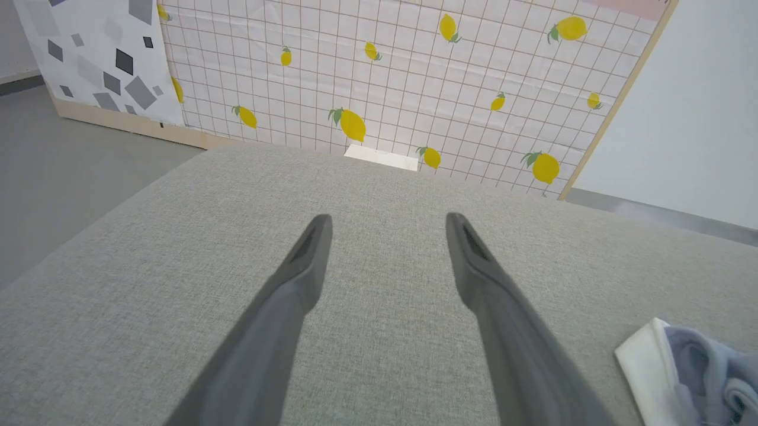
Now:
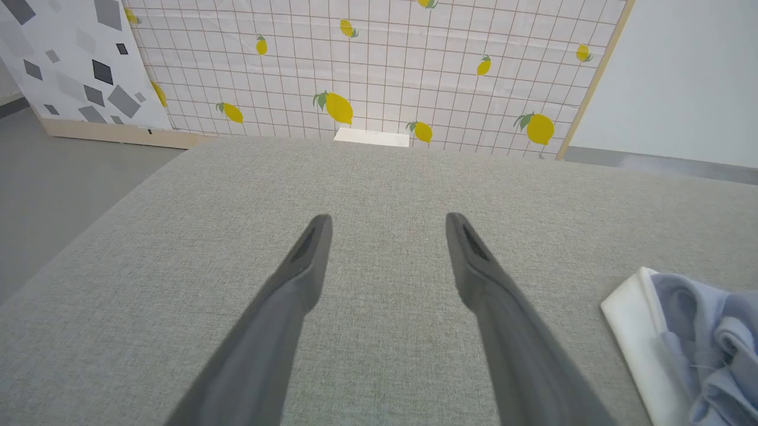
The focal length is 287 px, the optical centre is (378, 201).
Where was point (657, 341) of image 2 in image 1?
[669, 393]
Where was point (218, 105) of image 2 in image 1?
[234, 108]
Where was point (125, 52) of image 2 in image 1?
[151, 46]
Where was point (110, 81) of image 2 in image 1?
[130, 72]
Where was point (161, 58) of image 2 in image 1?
[185, 56]
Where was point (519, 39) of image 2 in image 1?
[534, 81]
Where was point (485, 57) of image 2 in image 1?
[500, 94]
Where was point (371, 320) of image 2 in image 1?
[392, 346]
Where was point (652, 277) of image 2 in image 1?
[666, 329]
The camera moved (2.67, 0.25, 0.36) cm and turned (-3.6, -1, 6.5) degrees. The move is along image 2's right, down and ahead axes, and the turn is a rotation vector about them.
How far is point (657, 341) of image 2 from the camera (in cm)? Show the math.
Match in image 1: (669, 393)
Lens distortion: too large to triangulate
Depth ≈ 16.9 cm
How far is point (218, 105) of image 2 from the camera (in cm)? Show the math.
Match in image 1: (234, 108)
Lens distortion: small
With the camera's turn undone = (234, 108) rotated by (3.6, 1, -6.5) degrees = (227, 106)
Disparity in x = 227 − 218 = 9 px, too small to triangulate
Depth ≈ 89.3 cm
